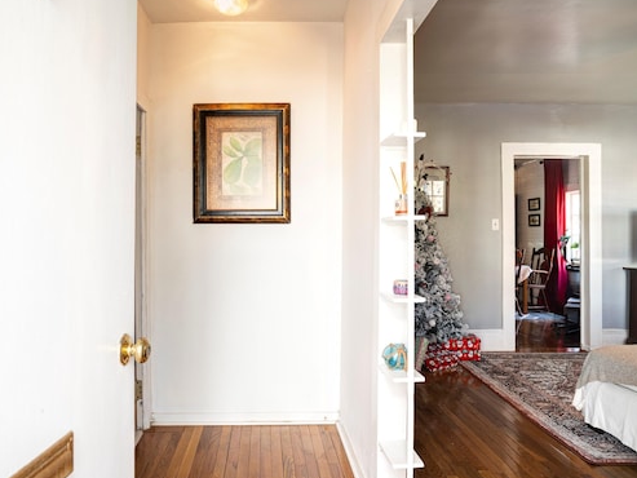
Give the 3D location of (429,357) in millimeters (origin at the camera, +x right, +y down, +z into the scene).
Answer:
(1027, 1104, 4130)

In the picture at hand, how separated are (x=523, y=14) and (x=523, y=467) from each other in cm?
274

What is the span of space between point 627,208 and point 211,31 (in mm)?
4812

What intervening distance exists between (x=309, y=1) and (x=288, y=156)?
3.08 ft

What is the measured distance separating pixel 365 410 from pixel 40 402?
1.76m

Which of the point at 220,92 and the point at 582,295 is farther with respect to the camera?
the point at 582,295

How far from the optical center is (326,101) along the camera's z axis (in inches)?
114

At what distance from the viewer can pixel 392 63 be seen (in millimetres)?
1837

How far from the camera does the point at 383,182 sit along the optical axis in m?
1.84

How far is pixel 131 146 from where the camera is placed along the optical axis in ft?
3.30

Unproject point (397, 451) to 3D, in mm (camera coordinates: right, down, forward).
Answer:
(304, 832, 1721)

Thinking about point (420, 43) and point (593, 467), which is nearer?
point (593, 467)

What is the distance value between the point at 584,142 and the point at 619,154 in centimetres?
43

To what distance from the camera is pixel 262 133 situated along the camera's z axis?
9.32 ft

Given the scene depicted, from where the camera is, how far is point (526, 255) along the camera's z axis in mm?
8559

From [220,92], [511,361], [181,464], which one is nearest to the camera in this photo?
[181,464]

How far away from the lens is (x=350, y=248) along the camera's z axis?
2.55m

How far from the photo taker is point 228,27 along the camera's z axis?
2.82 meters

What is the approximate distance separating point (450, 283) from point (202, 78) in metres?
2.90

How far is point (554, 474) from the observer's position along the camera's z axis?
2.35 meters

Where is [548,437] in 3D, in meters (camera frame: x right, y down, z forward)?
(1.41, 1.22, 2.79)

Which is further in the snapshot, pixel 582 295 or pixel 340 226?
pixel 582 295

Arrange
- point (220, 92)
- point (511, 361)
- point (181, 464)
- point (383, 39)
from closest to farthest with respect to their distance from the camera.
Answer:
point (383, 39) → point (181, 464) → point (220, 92) → point (511, 361)
